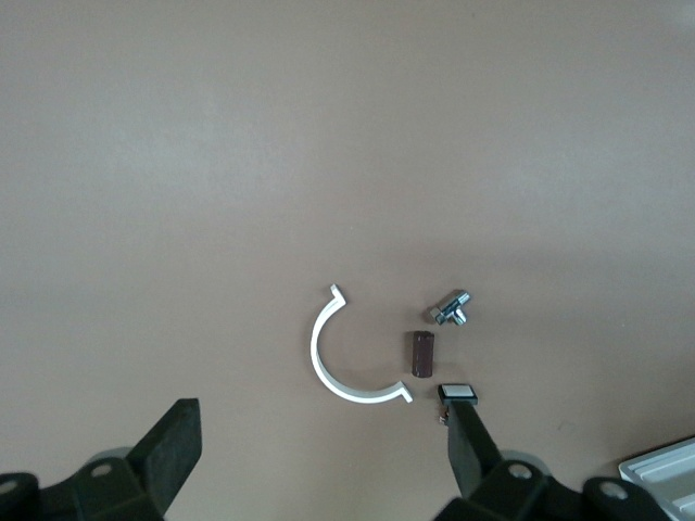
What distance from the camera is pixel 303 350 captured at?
604mm

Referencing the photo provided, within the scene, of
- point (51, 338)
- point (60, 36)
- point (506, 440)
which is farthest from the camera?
point (506, 440)

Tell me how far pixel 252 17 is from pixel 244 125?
134 millimetres

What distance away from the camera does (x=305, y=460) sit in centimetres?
63.1

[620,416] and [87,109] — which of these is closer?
[87,109]

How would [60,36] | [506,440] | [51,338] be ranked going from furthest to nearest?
[506,440], [51,338], [60,36]

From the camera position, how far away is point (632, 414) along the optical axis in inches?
25.26

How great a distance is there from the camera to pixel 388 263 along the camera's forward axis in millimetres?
590

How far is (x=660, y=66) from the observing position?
0.56m

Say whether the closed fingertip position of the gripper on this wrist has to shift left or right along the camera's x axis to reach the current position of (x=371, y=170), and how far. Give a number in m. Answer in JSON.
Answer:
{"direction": "right", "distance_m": 0.039}

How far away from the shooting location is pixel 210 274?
583mm

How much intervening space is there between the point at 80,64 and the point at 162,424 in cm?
58.3

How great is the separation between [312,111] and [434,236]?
236 millimetres

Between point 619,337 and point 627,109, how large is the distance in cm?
32.5

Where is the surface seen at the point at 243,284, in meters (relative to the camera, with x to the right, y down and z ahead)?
(-0.149, 0.028, 0.587)

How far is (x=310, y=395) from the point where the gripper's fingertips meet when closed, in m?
0.47

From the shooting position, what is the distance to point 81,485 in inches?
4.09

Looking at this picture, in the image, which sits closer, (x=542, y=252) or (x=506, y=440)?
(x=542, y=252)

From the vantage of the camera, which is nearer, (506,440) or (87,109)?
(87,109)

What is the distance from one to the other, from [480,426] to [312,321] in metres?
0.48

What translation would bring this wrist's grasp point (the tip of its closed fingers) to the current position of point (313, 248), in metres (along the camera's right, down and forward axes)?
(-0.042, -0.086, 0.419)

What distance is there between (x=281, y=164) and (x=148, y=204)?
0.19 metres

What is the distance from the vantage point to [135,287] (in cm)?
58.1

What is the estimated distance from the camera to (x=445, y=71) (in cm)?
55.4

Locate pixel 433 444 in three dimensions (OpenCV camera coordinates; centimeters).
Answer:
(12.6, 27.2, 63.5)

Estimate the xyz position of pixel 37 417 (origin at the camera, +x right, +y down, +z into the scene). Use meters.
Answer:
(-0.454, 0.220, 0.604)

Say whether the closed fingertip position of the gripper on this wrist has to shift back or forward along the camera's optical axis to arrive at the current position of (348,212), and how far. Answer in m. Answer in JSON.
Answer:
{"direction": "forward", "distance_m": 0.413}
